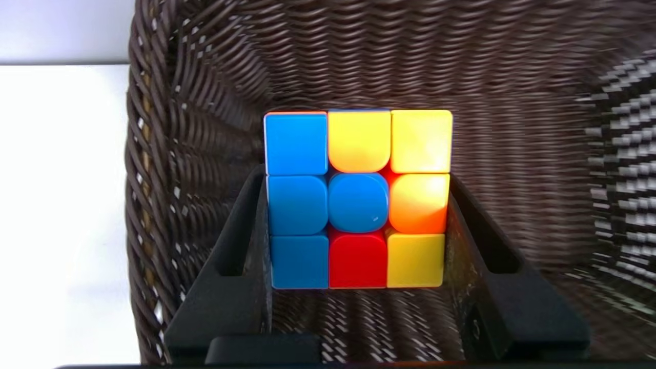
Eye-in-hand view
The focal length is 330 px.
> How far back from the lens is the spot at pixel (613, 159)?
around 216 mm
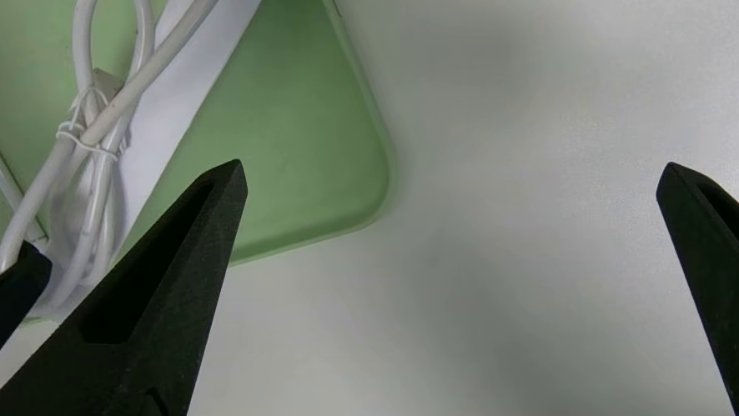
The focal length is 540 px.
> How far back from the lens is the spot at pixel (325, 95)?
around 272 mm
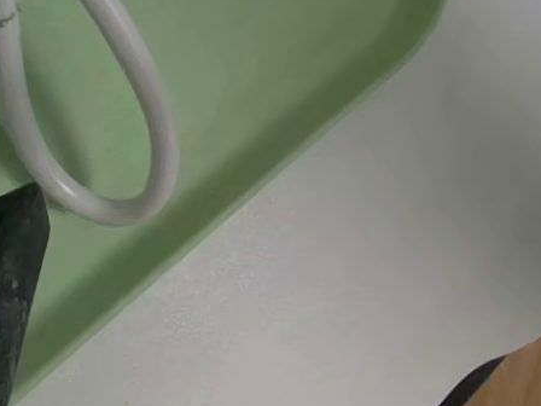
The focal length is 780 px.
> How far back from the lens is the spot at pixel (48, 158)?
around 176 mm
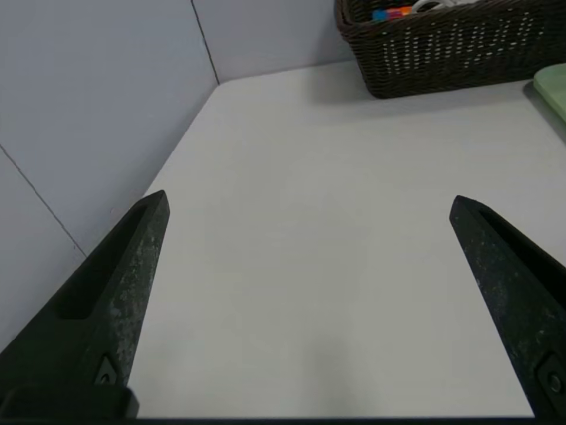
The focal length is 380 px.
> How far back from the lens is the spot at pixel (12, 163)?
around 297 mm
